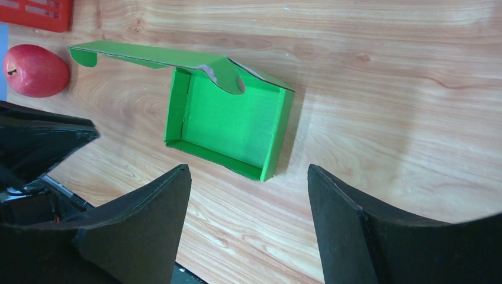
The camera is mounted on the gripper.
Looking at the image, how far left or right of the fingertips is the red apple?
left 303 millimeters

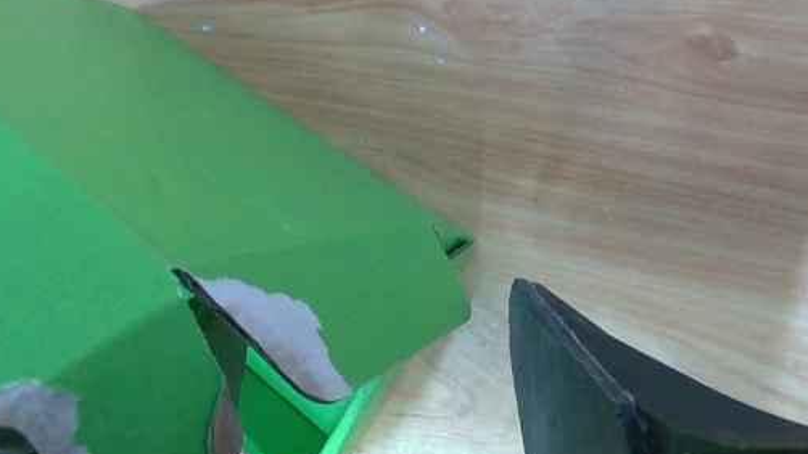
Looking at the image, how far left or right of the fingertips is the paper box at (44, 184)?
left 36 millimeters

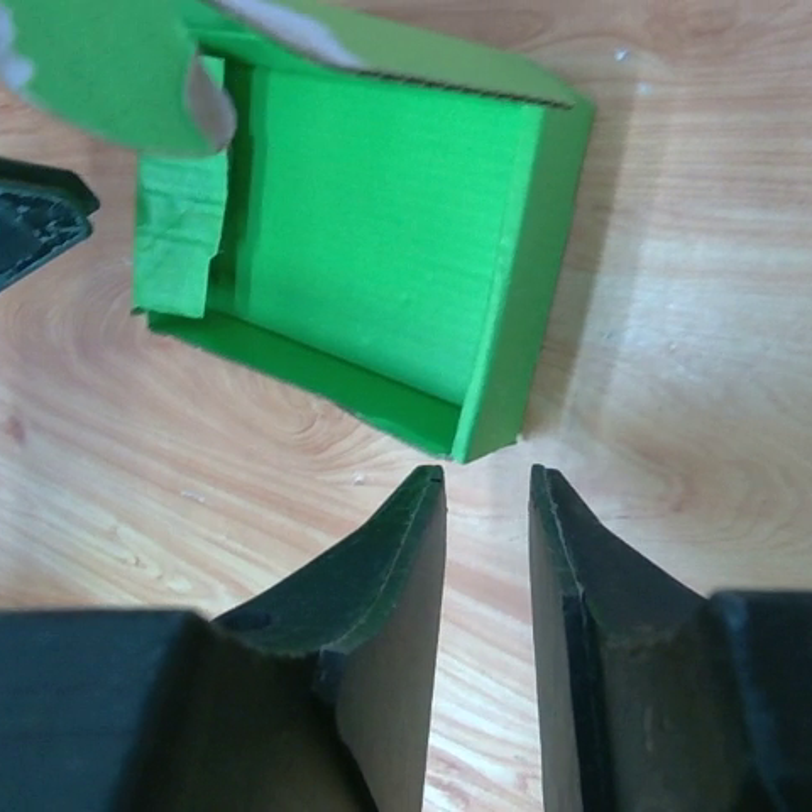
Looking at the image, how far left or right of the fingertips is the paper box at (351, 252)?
left 31 millimeters

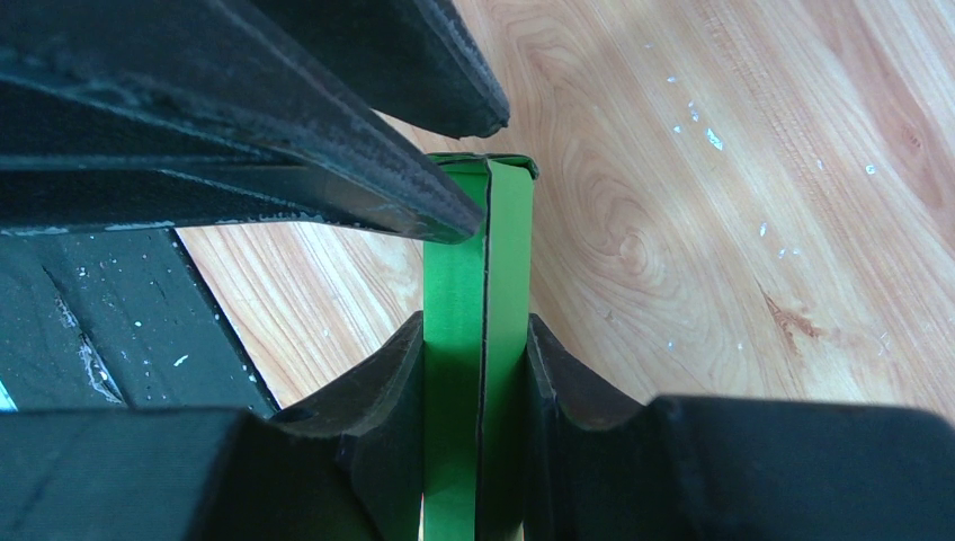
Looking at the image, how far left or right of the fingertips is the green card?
right 7 millimeters

